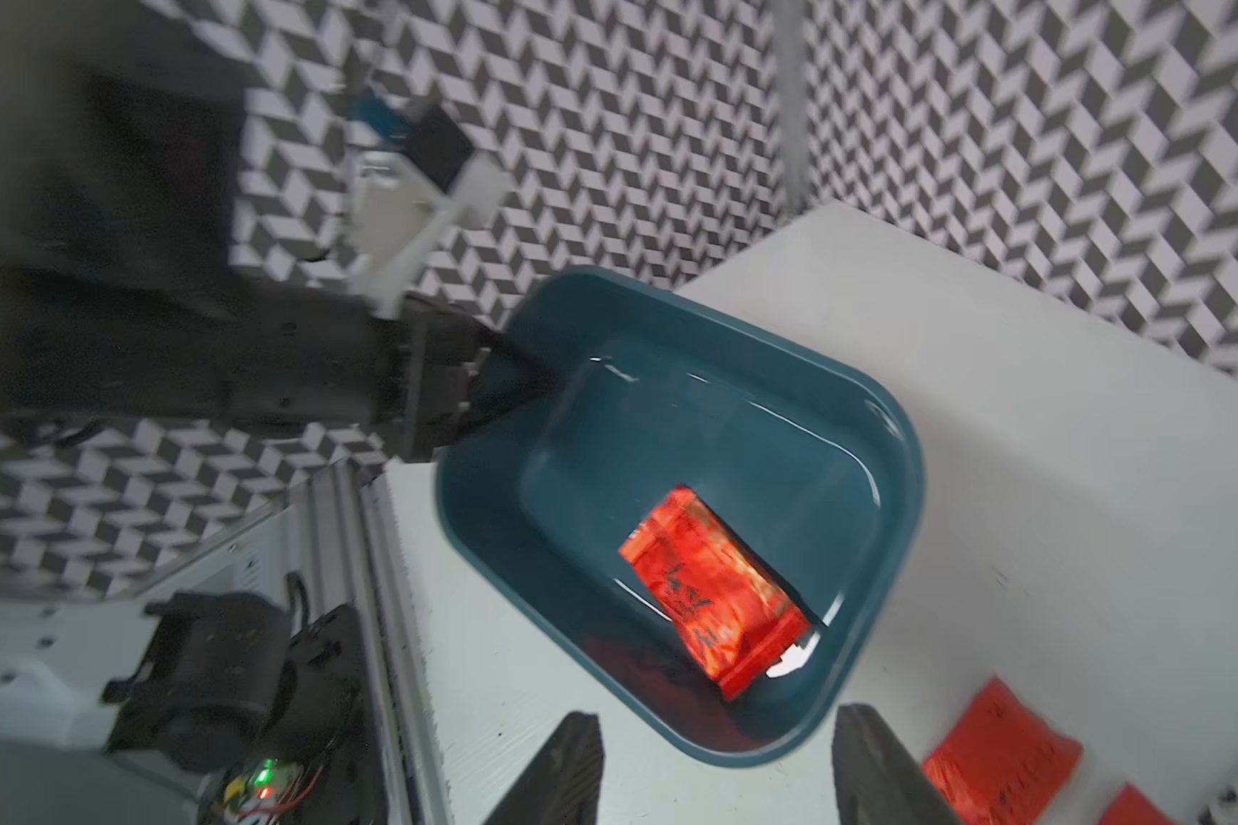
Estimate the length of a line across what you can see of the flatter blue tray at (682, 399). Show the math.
True size ≈ 16.5 cm
Opposite edges: (593, 673), (761, 330)
Size in the image = √((761 - 593)² + (673 - 330)²) = 382 px
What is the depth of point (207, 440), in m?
0.49
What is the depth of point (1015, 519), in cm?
37.1
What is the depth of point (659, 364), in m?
0.31
